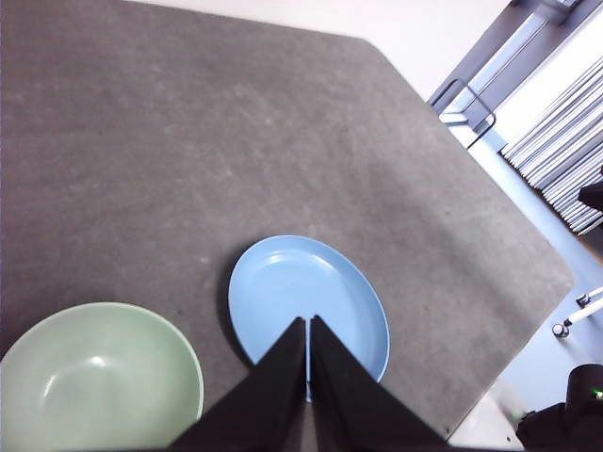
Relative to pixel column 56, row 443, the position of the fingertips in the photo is higher.
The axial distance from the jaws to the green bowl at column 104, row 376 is 7 in.
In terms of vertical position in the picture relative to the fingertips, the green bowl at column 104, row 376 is further down.
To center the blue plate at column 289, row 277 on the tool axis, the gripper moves 1 in to the left and 6 in down.
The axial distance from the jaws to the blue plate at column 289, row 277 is 14 in.
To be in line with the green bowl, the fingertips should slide 7 in to the left.
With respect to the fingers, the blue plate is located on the left.
